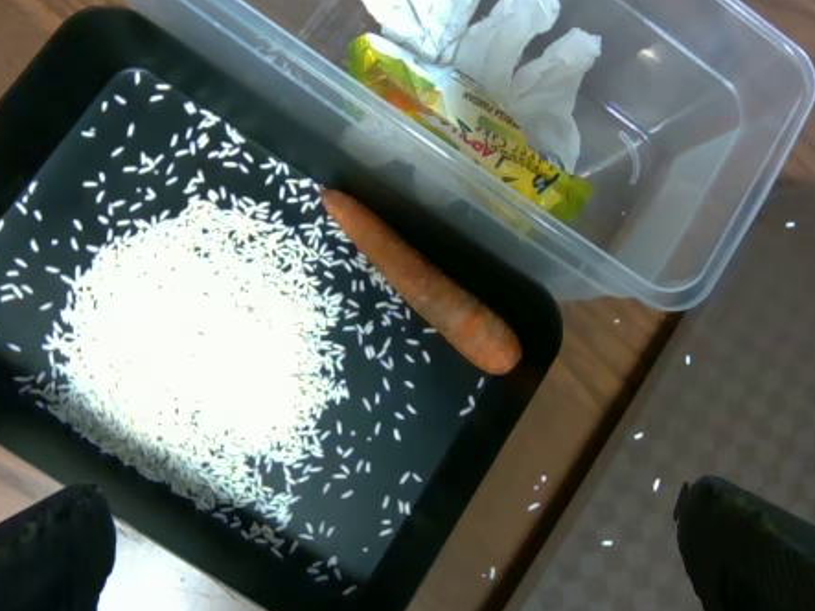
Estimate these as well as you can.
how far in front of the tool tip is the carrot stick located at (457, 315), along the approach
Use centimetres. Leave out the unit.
18.9
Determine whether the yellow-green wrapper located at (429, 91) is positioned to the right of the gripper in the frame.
yes
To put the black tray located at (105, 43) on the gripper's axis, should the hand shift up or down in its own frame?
up
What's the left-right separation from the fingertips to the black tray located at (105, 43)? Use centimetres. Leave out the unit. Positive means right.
-13.7
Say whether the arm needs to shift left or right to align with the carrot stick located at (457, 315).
right
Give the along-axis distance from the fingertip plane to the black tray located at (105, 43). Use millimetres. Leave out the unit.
241
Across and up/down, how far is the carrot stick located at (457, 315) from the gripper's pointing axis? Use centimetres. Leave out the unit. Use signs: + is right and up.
3.3, -6.3
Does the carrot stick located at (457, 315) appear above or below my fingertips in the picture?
above
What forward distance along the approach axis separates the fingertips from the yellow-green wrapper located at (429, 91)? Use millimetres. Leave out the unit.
213
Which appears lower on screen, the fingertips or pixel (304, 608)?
pixel (304, 608)
